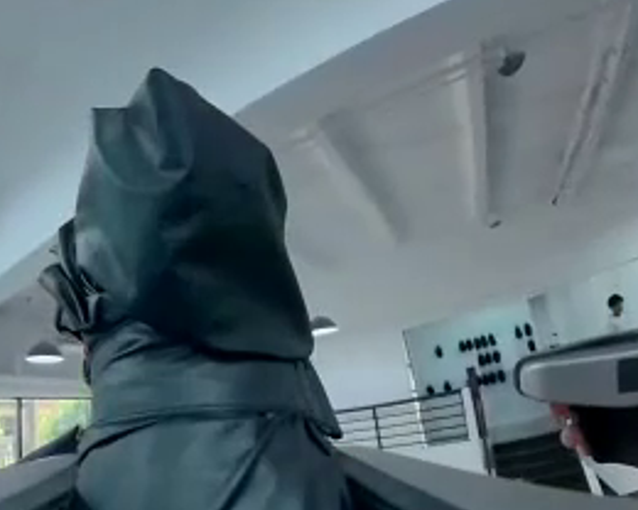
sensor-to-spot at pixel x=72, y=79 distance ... 5.8 ft
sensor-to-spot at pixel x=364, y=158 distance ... 14.6 ft
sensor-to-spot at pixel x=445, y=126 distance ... 13.7 ft
